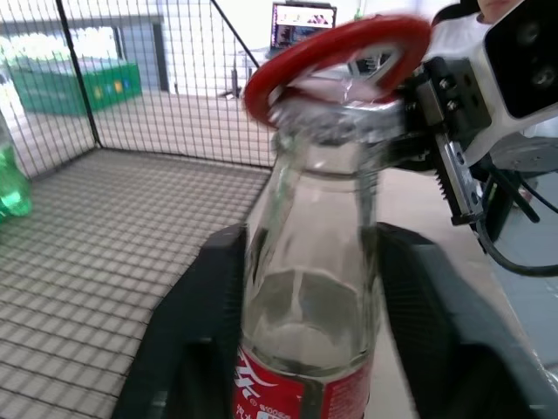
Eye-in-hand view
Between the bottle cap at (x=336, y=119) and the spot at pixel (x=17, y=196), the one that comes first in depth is the bottle cap at (x=336, y=119).
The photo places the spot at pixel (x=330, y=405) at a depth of 4.0 inches.
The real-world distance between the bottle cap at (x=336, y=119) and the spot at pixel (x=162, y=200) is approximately 13.1 inches.
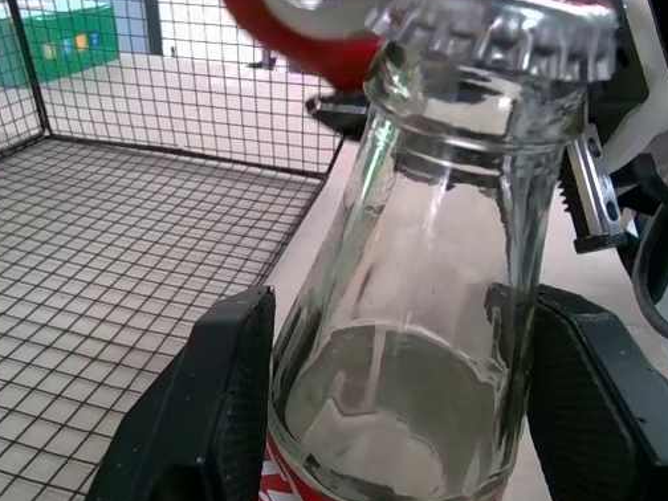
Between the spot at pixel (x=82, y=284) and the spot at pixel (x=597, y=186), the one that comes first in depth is the spot at pixel (x=597, y=186).
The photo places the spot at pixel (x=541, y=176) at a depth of 3.1 inches.
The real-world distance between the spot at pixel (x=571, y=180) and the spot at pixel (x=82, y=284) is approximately 10.2 inches.
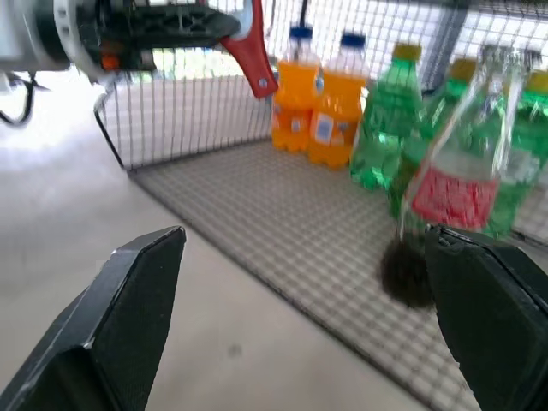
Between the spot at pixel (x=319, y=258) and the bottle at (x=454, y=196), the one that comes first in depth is the bottle at (x=454, y=196).
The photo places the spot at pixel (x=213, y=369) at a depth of 7.3 inches.
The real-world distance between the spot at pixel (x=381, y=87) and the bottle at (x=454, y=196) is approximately 7.4 inches.
